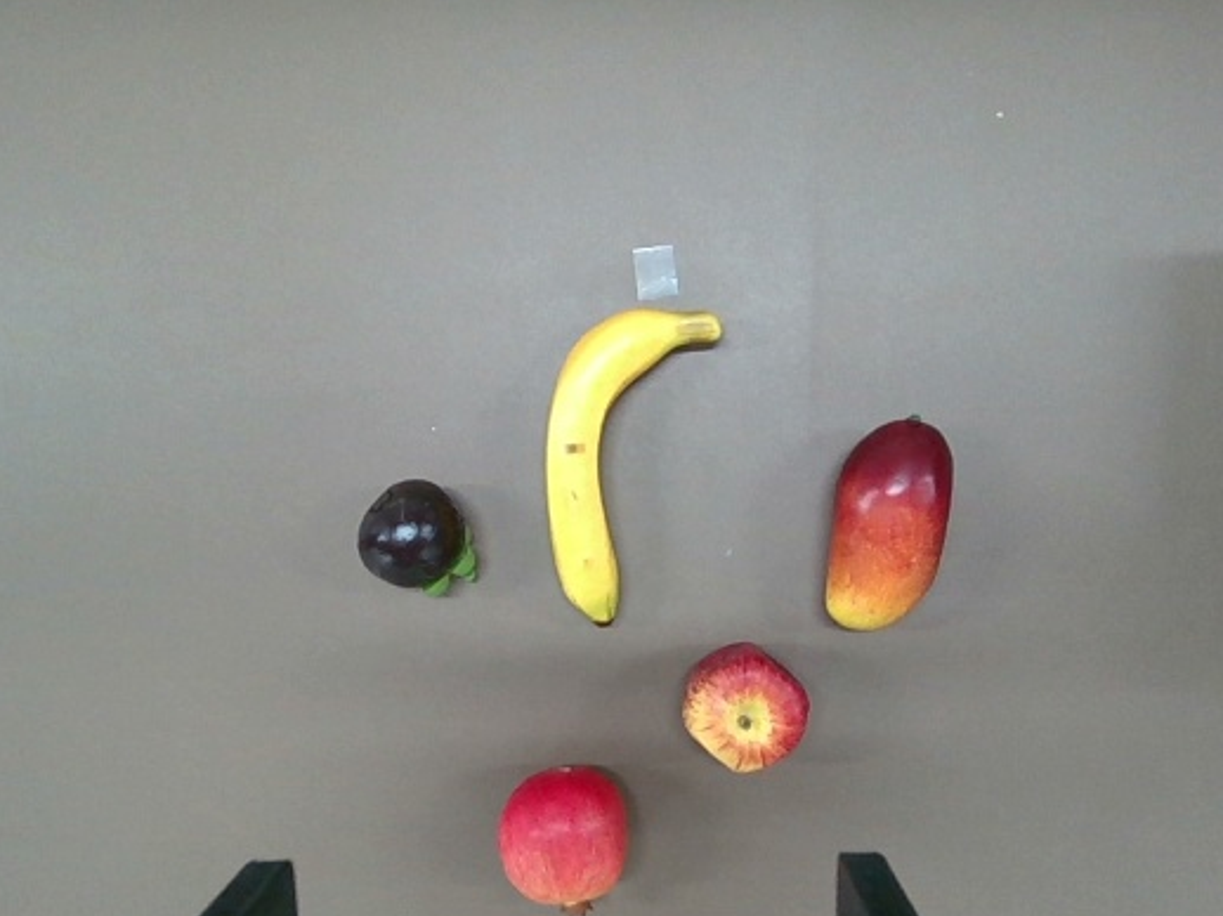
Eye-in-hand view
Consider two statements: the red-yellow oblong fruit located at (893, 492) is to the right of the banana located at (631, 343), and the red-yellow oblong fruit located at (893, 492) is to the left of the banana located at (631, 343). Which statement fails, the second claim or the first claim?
The second claim.
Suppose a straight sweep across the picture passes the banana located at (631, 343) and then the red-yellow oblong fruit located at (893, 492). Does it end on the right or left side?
Right.
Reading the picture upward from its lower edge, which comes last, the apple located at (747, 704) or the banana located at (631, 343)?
The banana.
